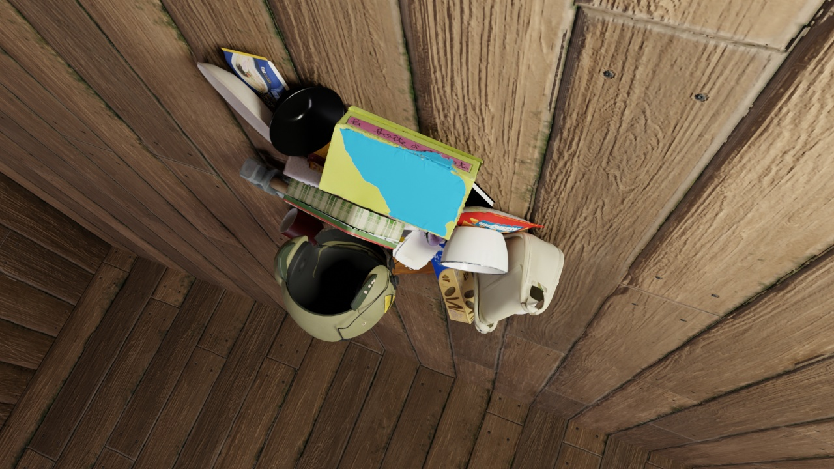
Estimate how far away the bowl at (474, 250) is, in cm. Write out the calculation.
Edge pixels: (440, 260), (508, 260)
Physical span ~ 11.5 cm
Span in pixels = 508 - 440 = 68 px
Focal length ~ 600 px
Distance from the camera = focal length * physical span / span in pixels = 600 * 11.5 / 68 = 101.5 cm
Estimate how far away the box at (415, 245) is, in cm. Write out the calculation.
Edge pixels: (428, 231), (407, 268)
Physical span ~ 8.0 cm
Span in pixels = sqrt((428 - 407)**2 + (268 - 231)**2) = 43 px
Distance from the camera = focal length * physical span / span in pixels = 600 * 8.0 / 43 = 111.6 cm
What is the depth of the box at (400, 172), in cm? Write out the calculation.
Edge pixels: (329, 143), (466, 200)
Physical span ~ 22.5 cm
Span in pixels = sqrt((466 - 329)**2 + (200 - 143)**2) = 148 px
Distance from the camera = focal length * physical span / span in pixels = 600 * 22.5 / 148 = 91.2 cm
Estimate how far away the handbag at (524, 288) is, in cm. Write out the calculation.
Edge pixels: (477, 329), (560, 250)
Physical span ~ 20.7 cm
Span in pixels = sqrt((560 - 477)**2 + (329 - 250)**2) = 115 px
Distance from the camera = focal length * physical span / span in pixels = 600 * 20.7 / 115 = 108.0 cm
